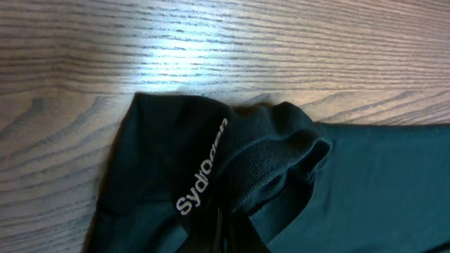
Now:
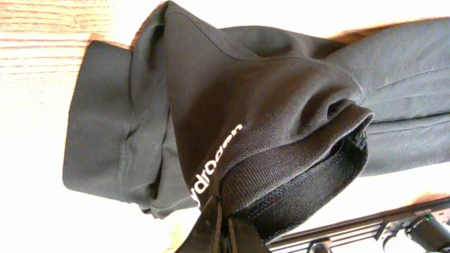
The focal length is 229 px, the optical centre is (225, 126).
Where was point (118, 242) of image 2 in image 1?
out of view
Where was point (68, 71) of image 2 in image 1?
out of view
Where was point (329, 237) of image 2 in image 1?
out of view
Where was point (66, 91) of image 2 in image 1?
out of view
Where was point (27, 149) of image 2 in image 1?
out of view
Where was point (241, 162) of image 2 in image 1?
moved
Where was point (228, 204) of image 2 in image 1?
on the gripper
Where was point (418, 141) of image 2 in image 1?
out of view
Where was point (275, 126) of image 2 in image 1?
moved
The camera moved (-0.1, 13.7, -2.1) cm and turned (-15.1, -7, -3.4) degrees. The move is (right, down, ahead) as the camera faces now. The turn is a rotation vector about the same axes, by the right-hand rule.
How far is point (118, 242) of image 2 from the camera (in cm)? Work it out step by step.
In image 1: out of view, so can't triangulate
Depth by eye ≈ 33.7 cm
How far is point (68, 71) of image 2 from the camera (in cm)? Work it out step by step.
In image 1: out of view, so can't triangulate
Depth by eye ≈ 21.0 cm
